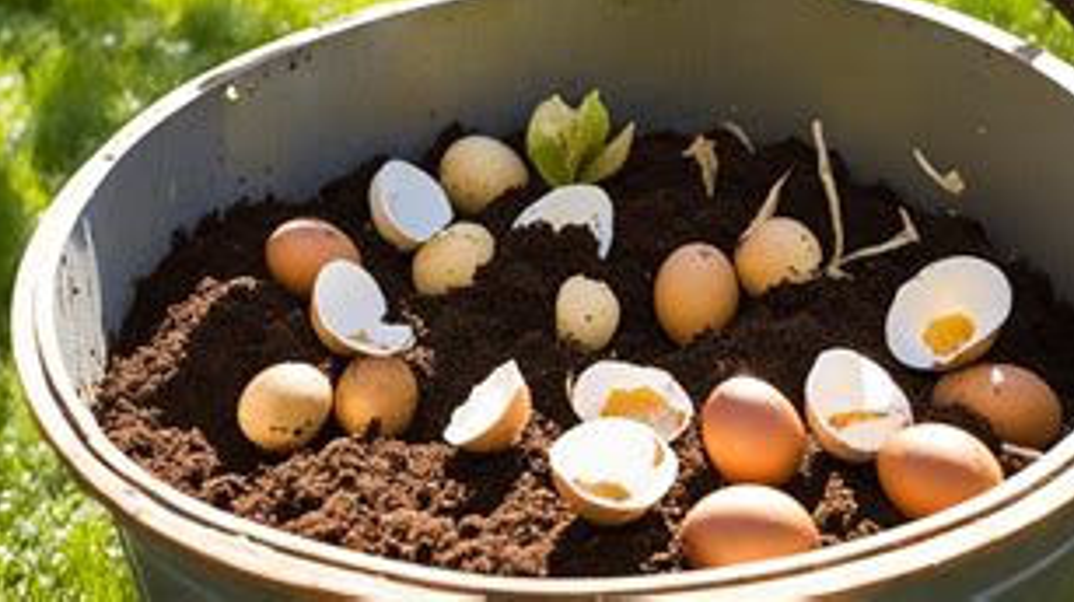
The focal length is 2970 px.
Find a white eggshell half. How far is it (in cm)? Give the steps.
Pixel: (946, 299)
Edge pixels: (890, 348), (1005, 274)
Size in the image = sqrt((1005 - 890)**2 + (348 - 274)**2) = 137 px
Actual size ~ 5.5 cm
Depth = focal length * actual size / size in the image = 2970 * 5.5 / 137 = 119.2 cm
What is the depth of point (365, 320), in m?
1.21
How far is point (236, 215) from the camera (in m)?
1.30
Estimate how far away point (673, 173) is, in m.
1.32
